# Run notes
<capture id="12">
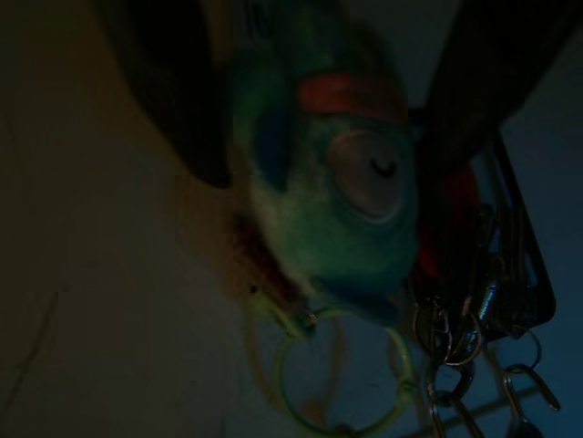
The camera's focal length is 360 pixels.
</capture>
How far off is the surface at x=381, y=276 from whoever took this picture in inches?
About 3 inches.
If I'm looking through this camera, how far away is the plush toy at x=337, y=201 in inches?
About 3 inches.
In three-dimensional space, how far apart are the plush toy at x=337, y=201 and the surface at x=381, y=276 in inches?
About 1 inch.
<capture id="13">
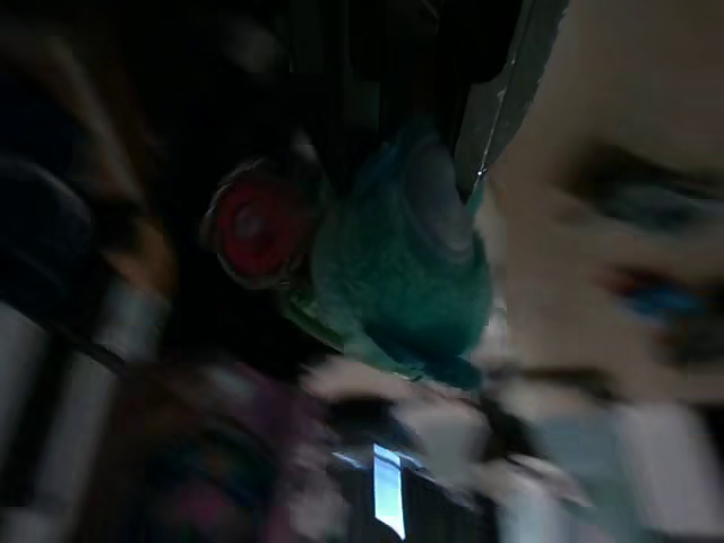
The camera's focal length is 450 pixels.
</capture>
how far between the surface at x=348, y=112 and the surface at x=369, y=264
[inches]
About 1 inch.
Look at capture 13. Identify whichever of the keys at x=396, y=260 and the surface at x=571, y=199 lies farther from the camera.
The surface at x=571, y=199.
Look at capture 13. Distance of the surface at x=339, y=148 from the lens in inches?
About 3 inches.
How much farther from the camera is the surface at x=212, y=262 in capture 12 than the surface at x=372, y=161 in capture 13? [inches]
1 inch.
